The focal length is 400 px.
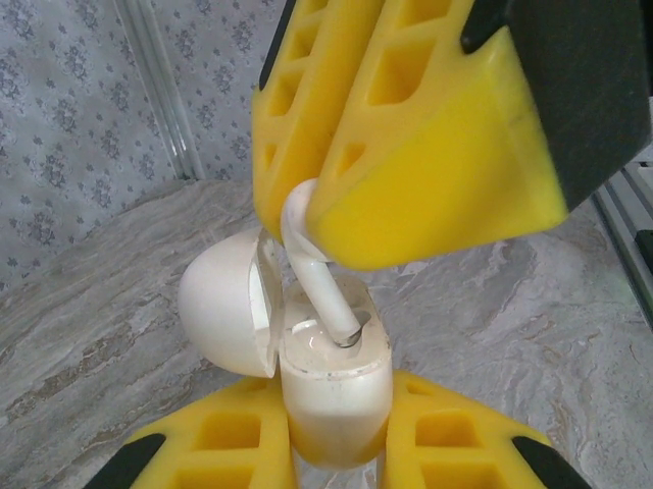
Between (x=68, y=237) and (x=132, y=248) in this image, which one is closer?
(x=132, y=248)

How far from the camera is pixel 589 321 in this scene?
0.34m

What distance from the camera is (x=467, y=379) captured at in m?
0.31

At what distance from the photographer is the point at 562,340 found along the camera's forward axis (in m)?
0.33

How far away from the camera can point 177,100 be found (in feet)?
2.52

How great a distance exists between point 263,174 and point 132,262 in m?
0.51

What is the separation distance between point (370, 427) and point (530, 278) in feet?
1.26

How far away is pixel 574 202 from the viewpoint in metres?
0.07

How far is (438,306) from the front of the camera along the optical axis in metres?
0.38

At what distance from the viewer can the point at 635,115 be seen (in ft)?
0.23

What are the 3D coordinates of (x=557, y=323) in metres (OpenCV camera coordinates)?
(0.197, 0.068, 0.345)

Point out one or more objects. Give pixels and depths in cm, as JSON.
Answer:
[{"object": "charging case", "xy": [332, 403], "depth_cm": 6.4}]

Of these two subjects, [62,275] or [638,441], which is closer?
[638,441]

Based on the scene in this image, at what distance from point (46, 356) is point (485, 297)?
435 millimetres

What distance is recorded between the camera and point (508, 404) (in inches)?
11.30

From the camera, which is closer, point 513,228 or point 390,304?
point 513,228

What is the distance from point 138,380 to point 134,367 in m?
0.02

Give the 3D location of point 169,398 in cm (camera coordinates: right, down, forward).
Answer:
(-13.4, 12.8, 32.9)
